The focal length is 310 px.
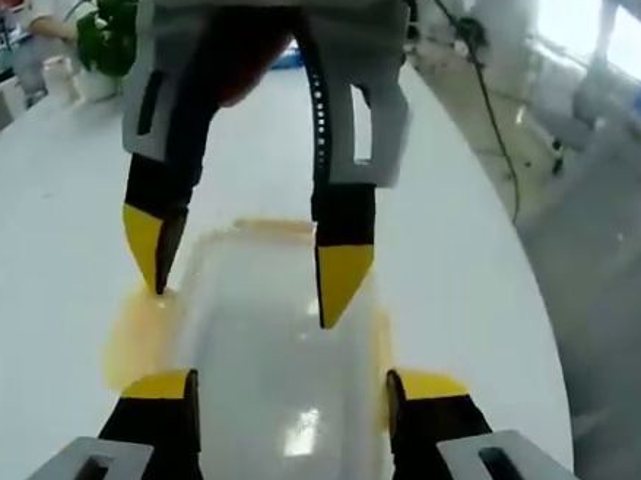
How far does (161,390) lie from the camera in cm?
8.2

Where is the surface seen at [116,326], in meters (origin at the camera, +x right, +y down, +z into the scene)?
(-0.163, 0.072, 0.204)

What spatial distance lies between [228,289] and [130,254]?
0.359ft

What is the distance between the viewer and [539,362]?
200 mm

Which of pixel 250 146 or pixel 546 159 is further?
pixel 546 159

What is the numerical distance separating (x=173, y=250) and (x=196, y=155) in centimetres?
4.6

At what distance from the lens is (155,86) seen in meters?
0.087

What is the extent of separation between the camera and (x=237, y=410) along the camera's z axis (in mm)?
176

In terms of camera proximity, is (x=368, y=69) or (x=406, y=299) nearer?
(x=368, y=69)

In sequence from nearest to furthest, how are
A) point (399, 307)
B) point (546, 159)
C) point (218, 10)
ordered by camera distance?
point (218, 10)
point (399, 307)
point (546, 159)

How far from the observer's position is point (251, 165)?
355mm

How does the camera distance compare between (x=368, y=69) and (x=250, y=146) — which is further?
(x=250, y=146)

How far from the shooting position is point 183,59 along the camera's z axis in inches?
3.20

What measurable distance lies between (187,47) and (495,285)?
0.952ft

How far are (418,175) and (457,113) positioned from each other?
2665mm

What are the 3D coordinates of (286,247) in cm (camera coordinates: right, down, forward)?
(-3.0, 0.6, 27.3)

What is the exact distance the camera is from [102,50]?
1.315 ft

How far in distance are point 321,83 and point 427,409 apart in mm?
100

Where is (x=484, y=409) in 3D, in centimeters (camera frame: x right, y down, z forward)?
(12.2, 12.4, 17.9)

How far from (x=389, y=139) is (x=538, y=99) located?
3.657 meters

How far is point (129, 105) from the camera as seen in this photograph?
3.51 inches

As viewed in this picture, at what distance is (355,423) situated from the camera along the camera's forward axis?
0.176 metres

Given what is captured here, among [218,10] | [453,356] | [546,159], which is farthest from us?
[546,159]
